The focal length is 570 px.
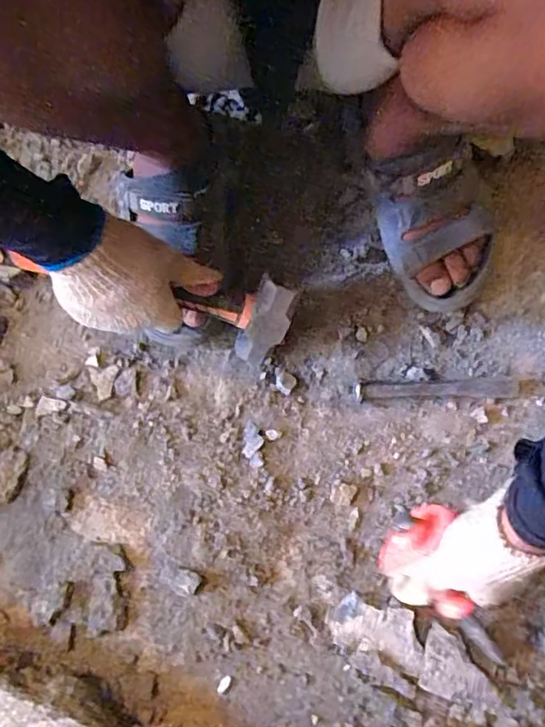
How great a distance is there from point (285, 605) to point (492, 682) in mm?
198

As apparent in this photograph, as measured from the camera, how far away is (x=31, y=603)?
561 mm

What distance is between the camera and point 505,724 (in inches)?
19.71

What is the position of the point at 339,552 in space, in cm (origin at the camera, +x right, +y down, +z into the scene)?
(6.6, 18.7, 56.6)

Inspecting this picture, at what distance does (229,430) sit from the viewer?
0.598 metres

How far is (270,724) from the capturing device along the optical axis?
1.733 ft

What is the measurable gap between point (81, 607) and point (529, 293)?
1.871ft

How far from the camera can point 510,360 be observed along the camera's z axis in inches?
23.94

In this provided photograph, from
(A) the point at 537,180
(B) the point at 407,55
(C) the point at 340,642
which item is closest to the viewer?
(B) the point at 407,55

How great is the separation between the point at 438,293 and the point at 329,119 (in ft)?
0.786

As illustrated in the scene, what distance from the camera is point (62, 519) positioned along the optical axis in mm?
585

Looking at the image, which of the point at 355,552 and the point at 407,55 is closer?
the point at 407,55

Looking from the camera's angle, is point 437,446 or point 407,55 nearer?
point 407,55

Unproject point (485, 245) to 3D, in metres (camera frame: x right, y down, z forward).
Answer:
(0.222, -0.124, 0.598)

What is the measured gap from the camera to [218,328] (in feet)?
2.039

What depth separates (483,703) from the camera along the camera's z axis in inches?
20.19

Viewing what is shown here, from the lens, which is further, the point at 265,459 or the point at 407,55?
the point at 265,459

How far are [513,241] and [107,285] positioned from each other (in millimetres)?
443

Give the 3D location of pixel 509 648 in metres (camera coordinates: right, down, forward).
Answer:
(0.223, 0.268, 0.538)

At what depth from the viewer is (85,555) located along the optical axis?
56.3cm

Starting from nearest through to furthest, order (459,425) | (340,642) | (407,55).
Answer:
(407,55), (340,642), (459,425)

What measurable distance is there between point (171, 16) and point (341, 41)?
115 mm

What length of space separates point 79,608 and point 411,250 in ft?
1.609
